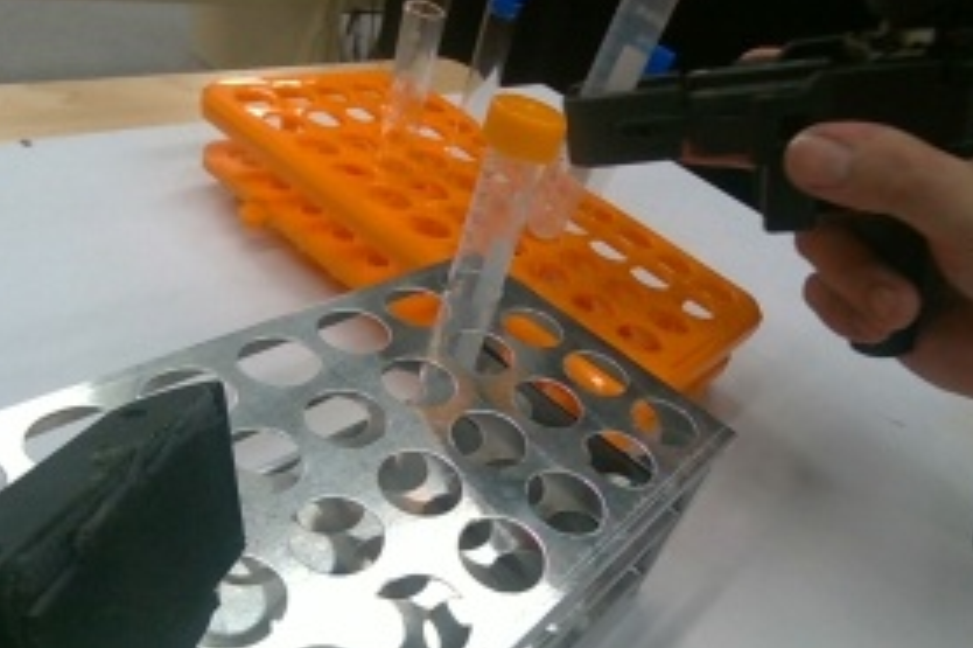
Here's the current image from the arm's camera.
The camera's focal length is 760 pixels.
Question: Versus the orange cap @ [526, 124], is the orange rack @ [362, 194] further right or further left in the image?
Answer: Left

Question: Camera-relative depth: does the orange rack @ [362, 194] move closer or farther to get to the orange cap @ [526, 124]?
Answer: Closer

Question: Is the orange cap @ [526, 124] narrow enough to fit in a gripper that opens to 4 centimeters? (yes/no)
Answer: Yes

